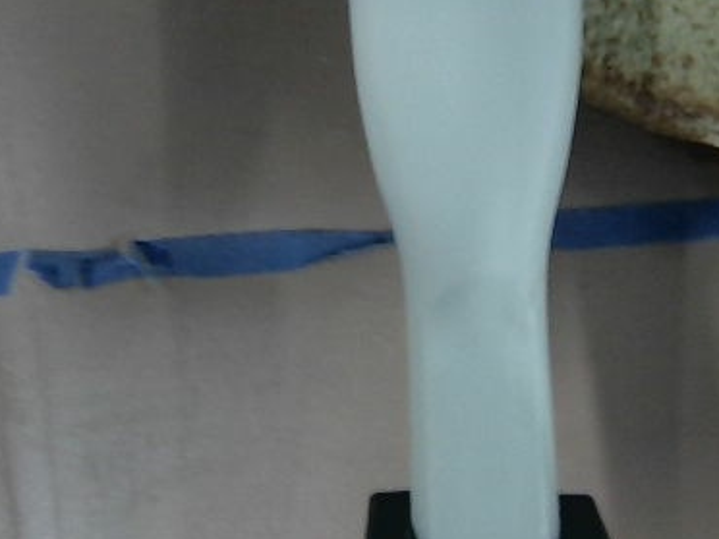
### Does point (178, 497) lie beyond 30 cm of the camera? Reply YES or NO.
NO

